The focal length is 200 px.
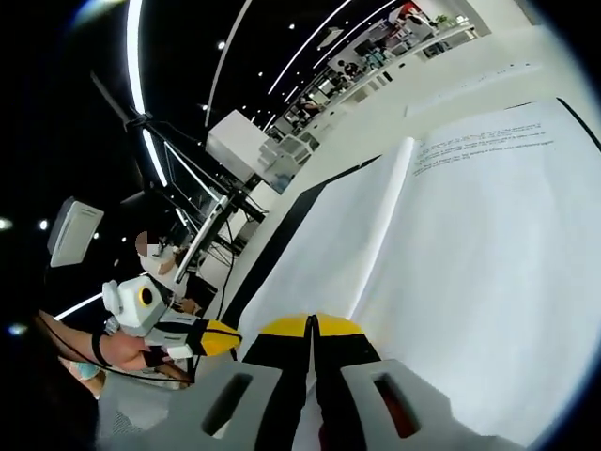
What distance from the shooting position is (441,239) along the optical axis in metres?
0.094

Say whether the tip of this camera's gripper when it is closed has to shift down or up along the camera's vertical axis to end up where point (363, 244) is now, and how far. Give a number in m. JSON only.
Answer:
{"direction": "up", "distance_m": 0.050}

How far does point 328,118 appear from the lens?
2.307m

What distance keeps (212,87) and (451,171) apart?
13.500 ft

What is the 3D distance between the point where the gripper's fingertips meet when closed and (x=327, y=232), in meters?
0.118

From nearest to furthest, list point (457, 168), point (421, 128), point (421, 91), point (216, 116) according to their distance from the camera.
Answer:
point (457, 168) < point (421, 128) < point (421, 91) < point (216, 116)

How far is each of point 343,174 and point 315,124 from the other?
2.593 metres

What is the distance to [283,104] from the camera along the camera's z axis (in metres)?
4.751

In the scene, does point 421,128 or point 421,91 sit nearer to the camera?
point 421,128

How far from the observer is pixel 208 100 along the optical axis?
2.996 meters

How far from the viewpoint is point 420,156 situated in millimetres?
157

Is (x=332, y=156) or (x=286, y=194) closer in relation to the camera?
(x=332, y=156)

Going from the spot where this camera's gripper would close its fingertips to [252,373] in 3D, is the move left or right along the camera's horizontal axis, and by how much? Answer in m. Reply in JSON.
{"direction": "left", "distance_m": 0.023}

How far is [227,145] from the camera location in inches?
153.92

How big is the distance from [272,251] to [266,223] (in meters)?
0.204

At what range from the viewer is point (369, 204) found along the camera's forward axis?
188mm

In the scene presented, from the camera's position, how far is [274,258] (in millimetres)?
310

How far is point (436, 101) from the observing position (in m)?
0.223

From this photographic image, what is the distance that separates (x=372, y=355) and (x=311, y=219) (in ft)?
0.790

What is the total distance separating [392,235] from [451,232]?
0.152 feet

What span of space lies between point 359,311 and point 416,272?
4.2cm

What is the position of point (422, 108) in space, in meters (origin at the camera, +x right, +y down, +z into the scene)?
(0.191, -0.203, 0.246)

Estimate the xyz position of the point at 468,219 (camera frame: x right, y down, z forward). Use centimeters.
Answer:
(9.0, -0.6, 8.5)

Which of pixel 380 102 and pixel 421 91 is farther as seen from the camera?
pixel 380 102

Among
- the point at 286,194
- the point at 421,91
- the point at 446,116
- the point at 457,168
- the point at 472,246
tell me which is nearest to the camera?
the point at 472,246

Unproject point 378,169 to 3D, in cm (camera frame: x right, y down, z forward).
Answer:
(8.5, -7.2, 22.1)

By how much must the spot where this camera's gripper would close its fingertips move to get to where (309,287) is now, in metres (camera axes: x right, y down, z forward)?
(-0.003, -0.008, 0.053)
